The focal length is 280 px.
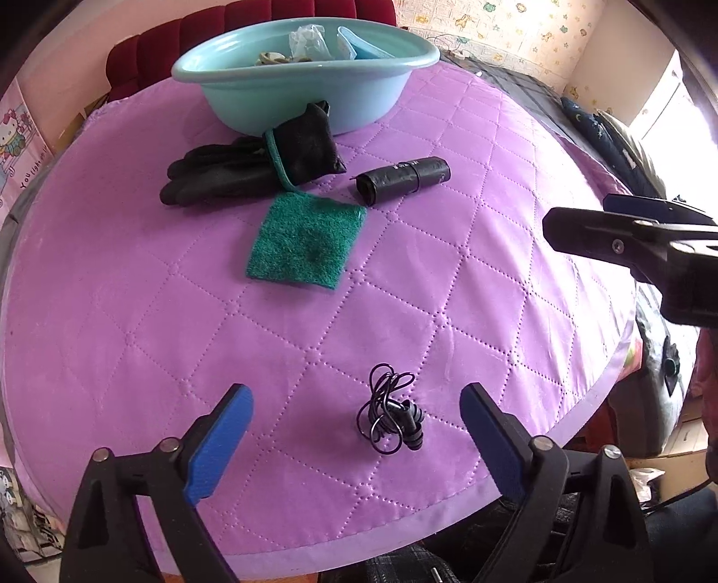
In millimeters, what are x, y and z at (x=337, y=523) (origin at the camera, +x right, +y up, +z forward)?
(-10, -123, 125)

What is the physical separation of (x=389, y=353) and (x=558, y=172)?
12.94 inches

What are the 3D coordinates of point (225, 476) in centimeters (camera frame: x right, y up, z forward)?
(-7.5, -9.7, 12.7)

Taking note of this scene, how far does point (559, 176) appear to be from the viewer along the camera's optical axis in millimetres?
247

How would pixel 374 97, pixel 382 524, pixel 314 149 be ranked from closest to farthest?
pixel 382 524, pixel 314 149, pixel 374 97

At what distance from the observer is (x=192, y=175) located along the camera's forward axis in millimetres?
169

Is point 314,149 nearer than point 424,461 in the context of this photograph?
No

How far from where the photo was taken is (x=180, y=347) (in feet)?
0.494

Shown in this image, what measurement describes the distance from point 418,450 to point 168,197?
0.845ft

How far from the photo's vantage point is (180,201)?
0.543 ft

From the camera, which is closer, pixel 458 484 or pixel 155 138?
pixel 458 484

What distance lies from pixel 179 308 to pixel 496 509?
9.94 inches

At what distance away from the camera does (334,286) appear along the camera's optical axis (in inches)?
6.48

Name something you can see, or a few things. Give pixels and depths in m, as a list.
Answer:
- teal basin (292,103): 0.166 m

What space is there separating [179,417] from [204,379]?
31 mm

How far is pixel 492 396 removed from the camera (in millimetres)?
159

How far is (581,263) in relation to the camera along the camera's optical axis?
0.202m

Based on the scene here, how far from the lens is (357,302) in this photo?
17.3 centimetres
